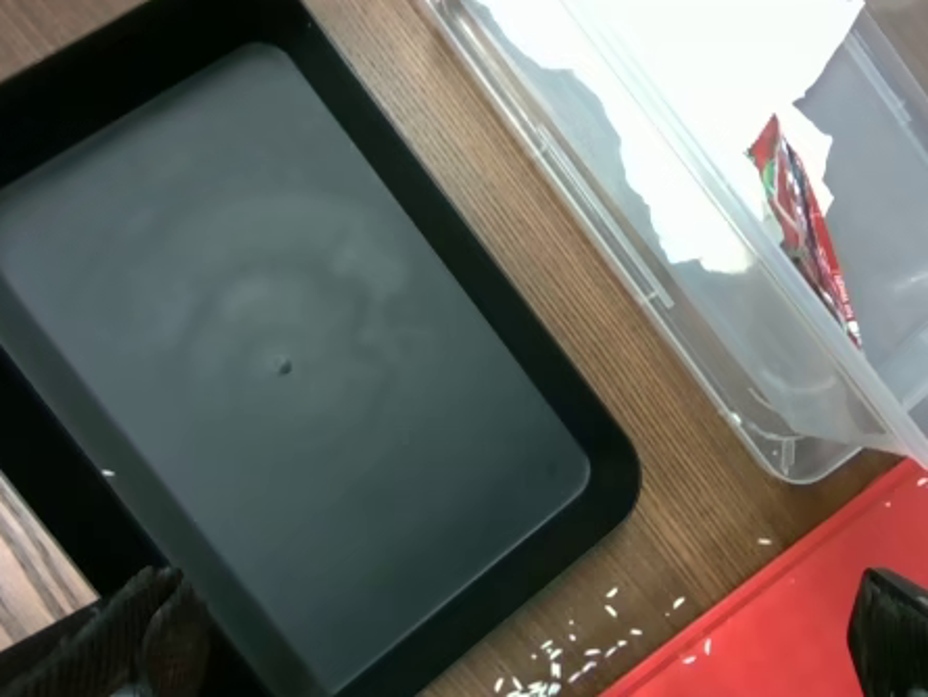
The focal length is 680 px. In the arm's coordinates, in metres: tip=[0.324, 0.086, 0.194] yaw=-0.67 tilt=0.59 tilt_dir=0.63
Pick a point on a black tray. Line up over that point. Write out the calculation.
Black tray: at (190, 293)
Going straight down, the gripper lands at: (440, 492)
Offset right in the picture ≈ -0.108 m
Offset up in the picture ≈ 0.083 m
Picture right, in the arm's axes = (cos(yaw), sin(yaw)) = (cos(-0.67), sin(-0.67)) = (0.784, -0.621)
Picture up, in the arm's axes = (-sin(yaw), cos(yaw)) = (0.621, 0.784)
Move = offset right × picture right + offset up × picture up = -0.108 × (0.784, -0.621) + 0.083 × (0.621, 0.784) = (-0.033, 0.132) m
Goal = tip + move = (0.324, 0.086) + (-0.033, 0.132) = (0.291, 0.218) m
Distance to move = √((-0.033)² + 0.132²) = 0.136 m
Lined up before the move (within 0.02 m)? 0.136 ≥ 0.02, so no
